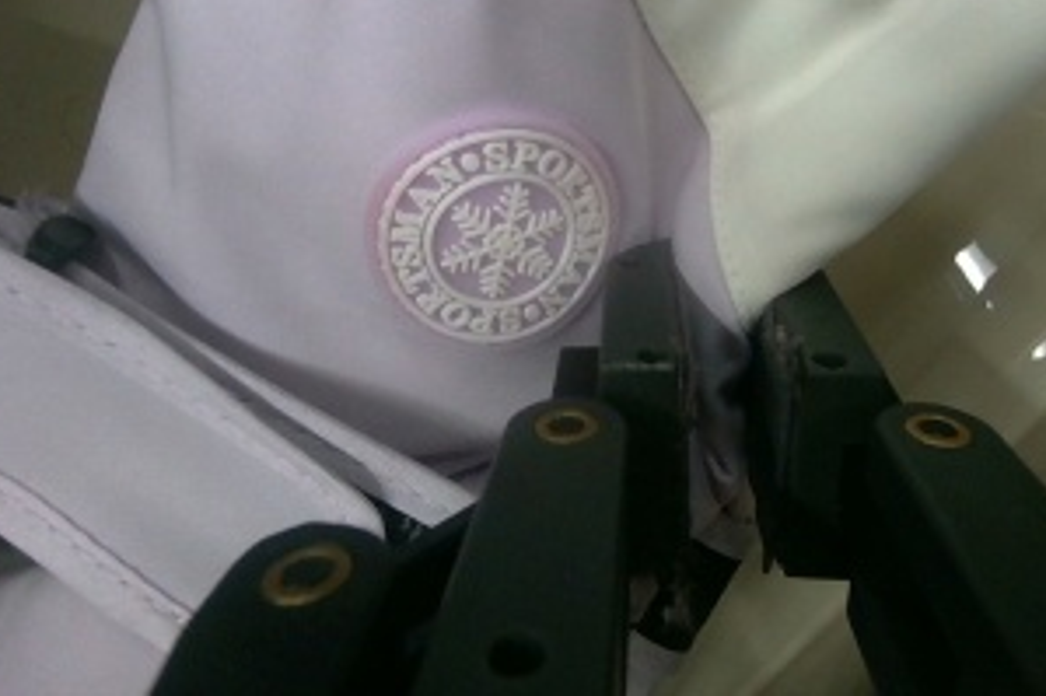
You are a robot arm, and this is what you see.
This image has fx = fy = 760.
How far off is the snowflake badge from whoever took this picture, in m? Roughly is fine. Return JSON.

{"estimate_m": 0.08}

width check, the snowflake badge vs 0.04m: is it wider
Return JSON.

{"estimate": false}

